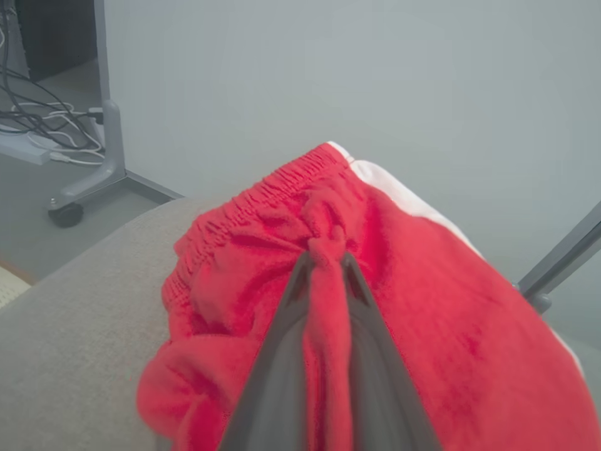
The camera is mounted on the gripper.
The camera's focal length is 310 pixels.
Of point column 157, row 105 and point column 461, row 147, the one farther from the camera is point column 157, row 105.
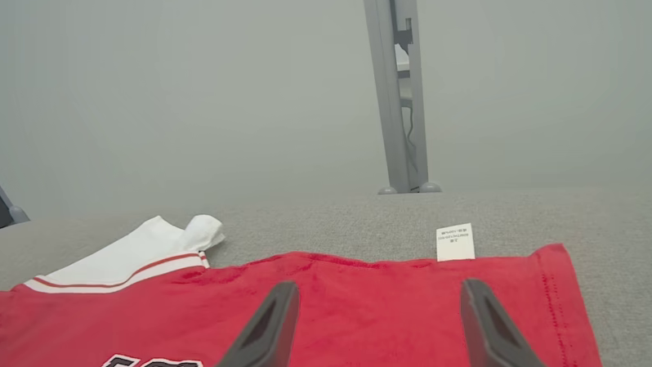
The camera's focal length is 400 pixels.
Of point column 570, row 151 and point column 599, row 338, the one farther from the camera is point column 570, row 151.
